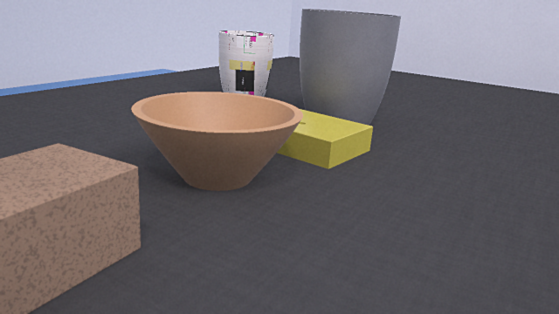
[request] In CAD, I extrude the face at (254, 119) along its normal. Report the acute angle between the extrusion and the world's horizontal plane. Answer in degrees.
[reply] 33
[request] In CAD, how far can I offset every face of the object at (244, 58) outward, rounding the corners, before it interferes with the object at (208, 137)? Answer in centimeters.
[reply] 16.7
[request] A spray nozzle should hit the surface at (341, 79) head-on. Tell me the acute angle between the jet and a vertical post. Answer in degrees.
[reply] 83
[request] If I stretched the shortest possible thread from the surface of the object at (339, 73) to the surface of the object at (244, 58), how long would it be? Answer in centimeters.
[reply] 6.0
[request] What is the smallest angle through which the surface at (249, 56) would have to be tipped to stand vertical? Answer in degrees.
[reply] 2
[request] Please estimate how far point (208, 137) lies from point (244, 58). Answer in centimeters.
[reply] 26.3
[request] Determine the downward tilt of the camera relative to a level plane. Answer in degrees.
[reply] 19
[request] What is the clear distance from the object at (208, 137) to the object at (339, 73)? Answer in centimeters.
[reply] 9.1
